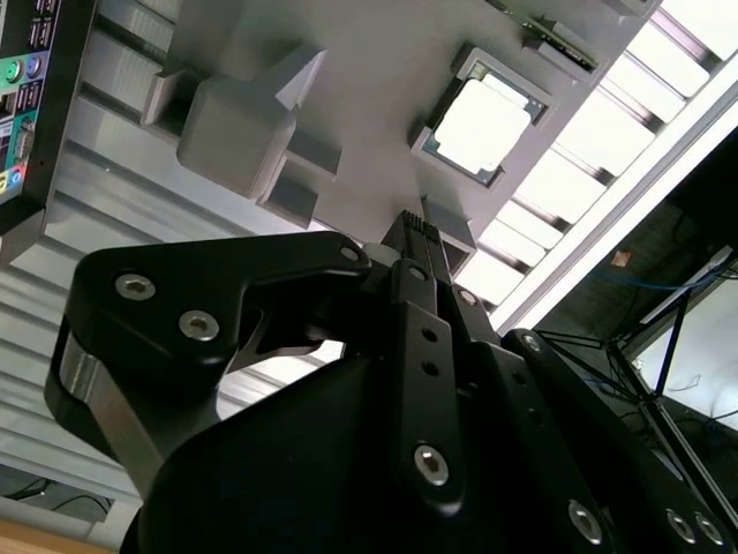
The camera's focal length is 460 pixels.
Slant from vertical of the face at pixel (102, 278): 3 deg
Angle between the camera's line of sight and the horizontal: 56 deg
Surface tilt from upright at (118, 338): 67 deg
